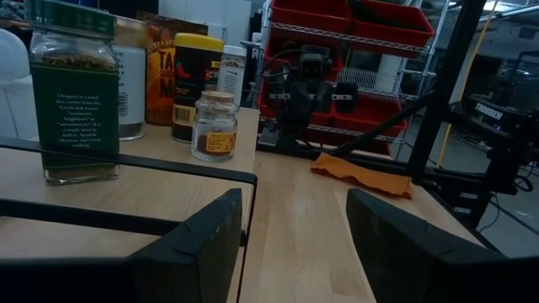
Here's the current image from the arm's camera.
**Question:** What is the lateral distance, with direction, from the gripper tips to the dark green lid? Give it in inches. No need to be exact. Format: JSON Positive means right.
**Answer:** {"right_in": -5}

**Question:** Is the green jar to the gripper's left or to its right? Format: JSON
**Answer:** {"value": "left"}

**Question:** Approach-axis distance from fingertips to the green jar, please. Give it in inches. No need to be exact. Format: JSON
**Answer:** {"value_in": 3}

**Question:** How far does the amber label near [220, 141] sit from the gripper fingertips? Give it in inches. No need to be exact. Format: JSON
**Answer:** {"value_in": 6}

